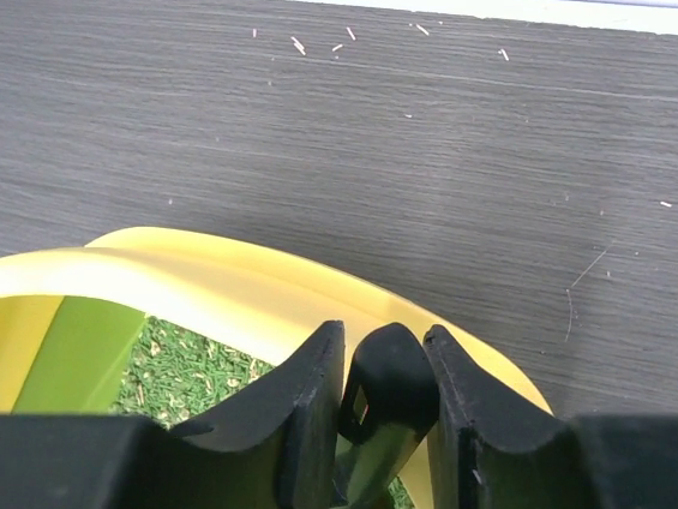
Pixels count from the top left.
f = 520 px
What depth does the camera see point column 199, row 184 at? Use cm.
36.6
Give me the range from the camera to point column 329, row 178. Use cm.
33.6
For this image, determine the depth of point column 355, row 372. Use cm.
12.2
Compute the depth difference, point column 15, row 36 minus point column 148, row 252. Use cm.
22.4
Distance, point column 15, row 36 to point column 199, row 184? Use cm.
22.3
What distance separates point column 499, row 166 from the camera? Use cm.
30.2
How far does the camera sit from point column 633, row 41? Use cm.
29.0
